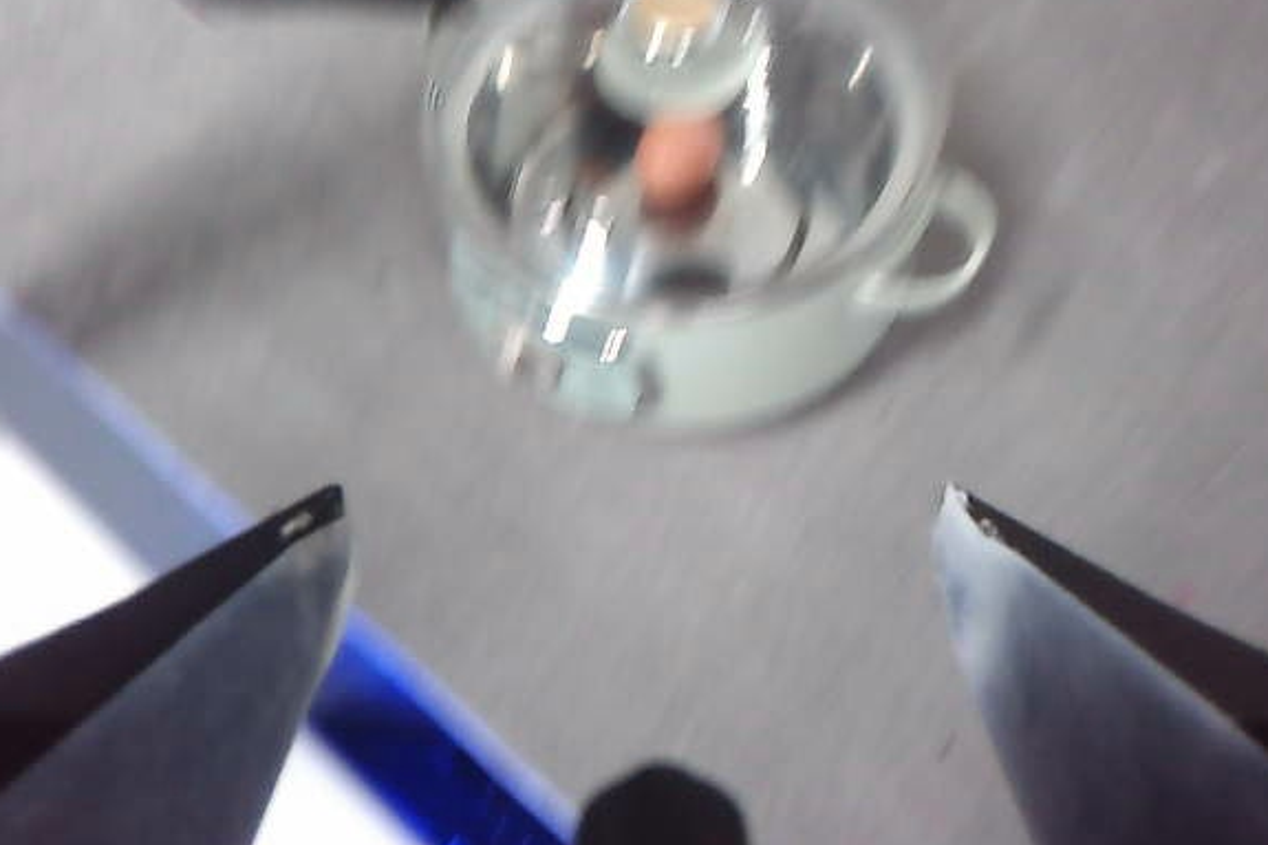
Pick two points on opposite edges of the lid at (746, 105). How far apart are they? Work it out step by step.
Real span: about 23.5 cm
Edge pixels: (430, 124), (938, 94)
Span in pixels = sqrt((938 - 430)^2 + (124 - 94)^2) = 509 px
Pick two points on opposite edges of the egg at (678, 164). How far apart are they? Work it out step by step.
Real span: about 4.6 cm
Edge pixels: (634, 166), (719, 163)
Span in pixels = sqrt((719 - 634)^2 + (166 - 163)^2) = 85 px
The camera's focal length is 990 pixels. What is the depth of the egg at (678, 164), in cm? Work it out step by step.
Depth = focal length * real span / span in pixels = 990 * 4.6 / 85 = 53.6 cm
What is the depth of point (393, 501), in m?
0.515
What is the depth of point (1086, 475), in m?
0.502
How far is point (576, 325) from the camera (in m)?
0.419
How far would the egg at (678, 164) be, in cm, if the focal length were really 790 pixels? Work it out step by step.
Depth = focal length * real span / span in pixels = 790 * 4.6 / 85 = 42.8 cm
